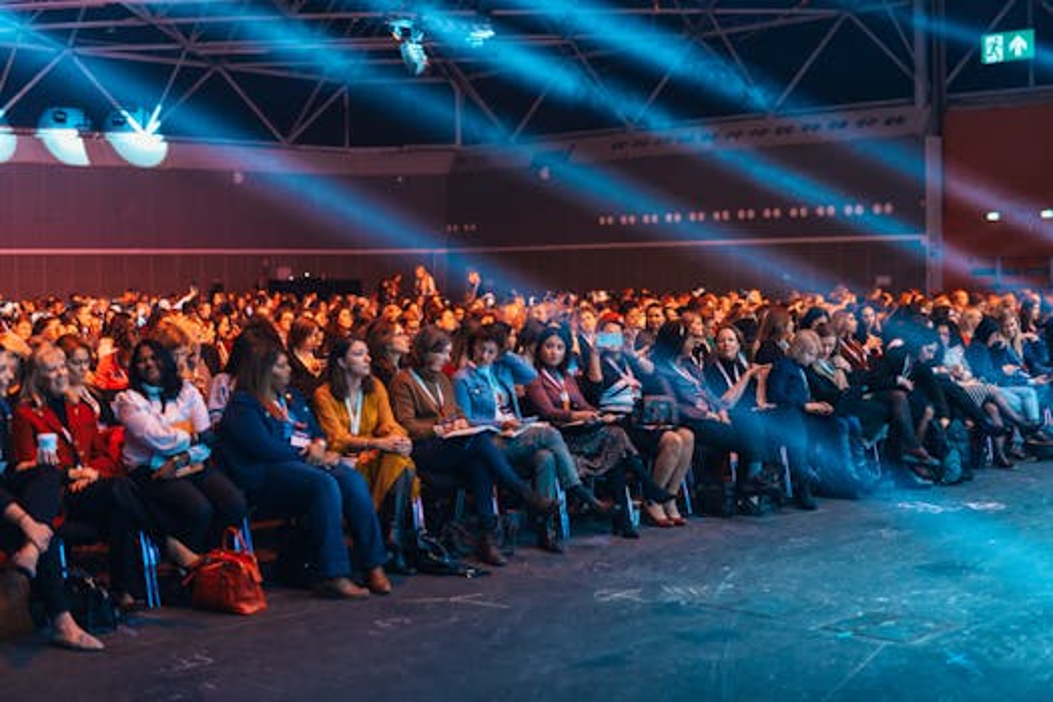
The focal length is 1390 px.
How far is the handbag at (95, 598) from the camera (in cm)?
547.7
